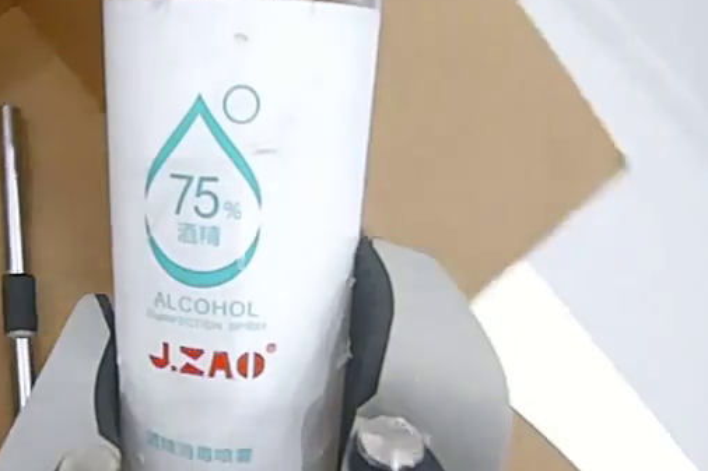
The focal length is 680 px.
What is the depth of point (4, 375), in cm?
38.1
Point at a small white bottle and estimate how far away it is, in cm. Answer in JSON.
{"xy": [238, 16], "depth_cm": 9.0}
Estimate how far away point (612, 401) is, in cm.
47.1
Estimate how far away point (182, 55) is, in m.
0.092
